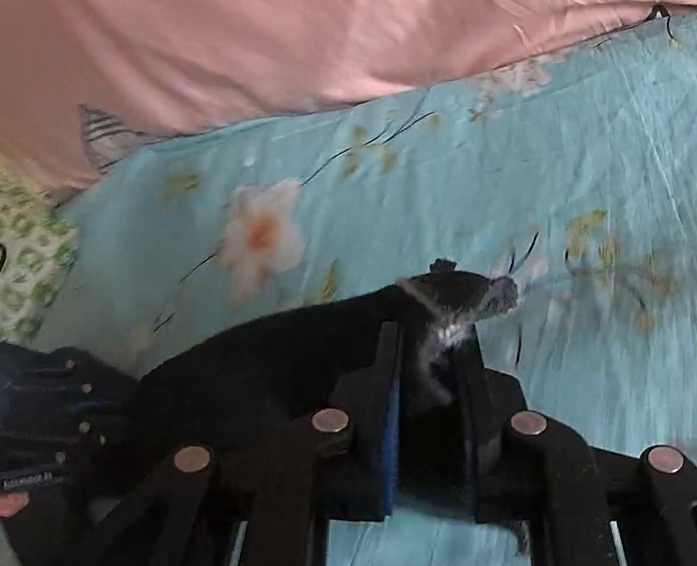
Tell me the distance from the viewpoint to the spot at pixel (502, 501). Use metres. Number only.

0.07

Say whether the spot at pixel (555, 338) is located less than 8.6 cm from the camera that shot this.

No

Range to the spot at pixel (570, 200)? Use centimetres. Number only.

21

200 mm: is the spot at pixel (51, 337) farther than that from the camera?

Yes

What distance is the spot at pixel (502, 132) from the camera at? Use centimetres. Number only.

25

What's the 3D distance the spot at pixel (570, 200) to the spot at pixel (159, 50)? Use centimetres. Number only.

37

